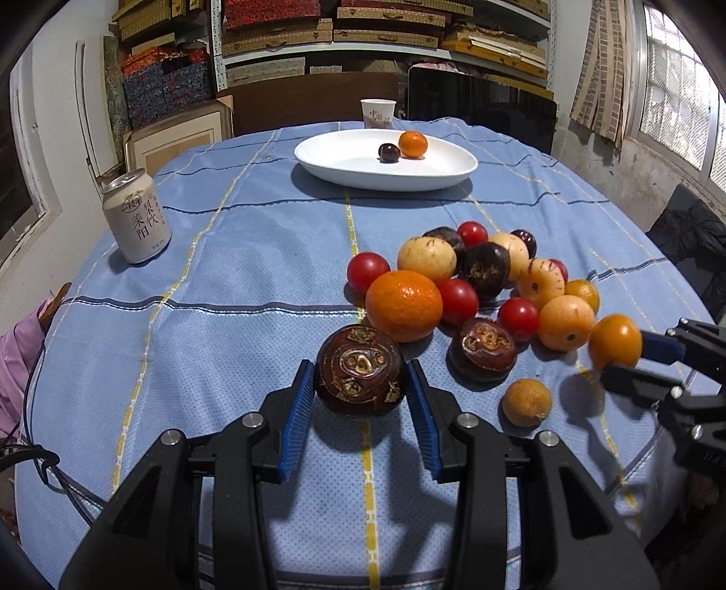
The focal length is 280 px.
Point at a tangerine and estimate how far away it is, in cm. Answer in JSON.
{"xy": [404, 306], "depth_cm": 14.8}
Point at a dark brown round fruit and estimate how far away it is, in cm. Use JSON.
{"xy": [359, 365], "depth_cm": 10.9}
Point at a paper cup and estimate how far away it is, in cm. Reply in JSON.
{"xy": [376, 109], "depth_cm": 45.5}
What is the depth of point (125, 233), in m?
0.199
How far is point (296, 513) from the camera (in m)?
0.098
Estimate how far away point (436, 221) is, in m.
0.271
